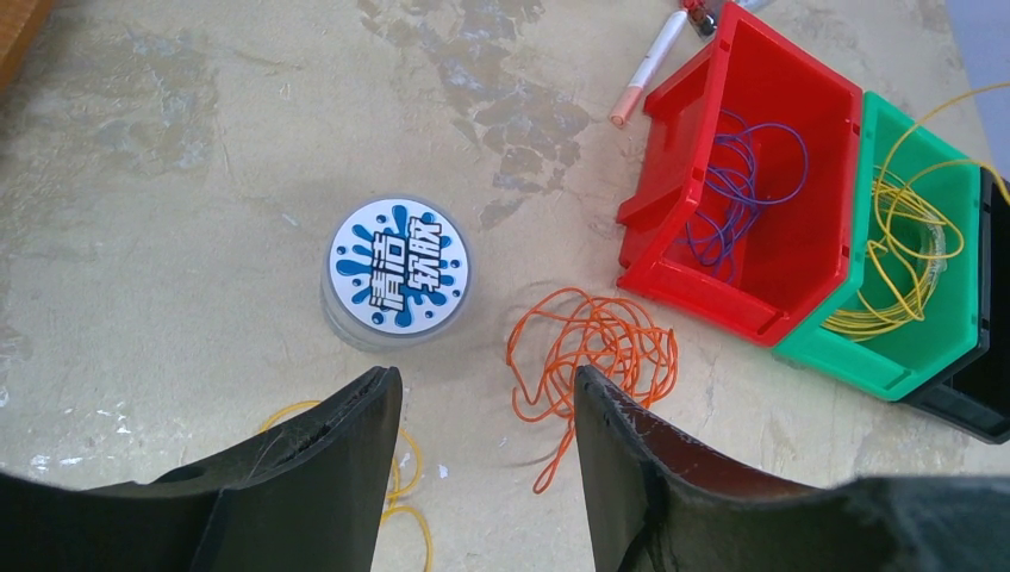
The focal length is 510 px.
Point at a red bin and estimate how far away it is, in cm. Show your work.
Location: (752, 76)
Edge pixels: (694, 312), (802, 51)
Size in pixels = sqrt((802 - 694)**2 + (312 - 51)**2) = 282 px
True size ~ 18.0 cm
Distance from the camera = focal length * true size / size in pixels = 510 * 18.0 / 282 = 32.6 cm
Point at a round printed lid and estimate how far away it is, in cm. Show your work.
Location: (398, 249)
Edge pixels: (329, 266), (468, 266)
Size in pixels = 468 - 329 = 139 px
True size ~ 5.8 cm
Distance from the camera = focal length * true size / size in pixels = 510 * 5.8 / 139 = 21.3 cm
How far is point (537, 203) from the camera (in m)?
0.325
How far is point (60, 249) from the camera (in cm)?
23.1
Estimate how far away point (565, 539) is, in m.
0.294
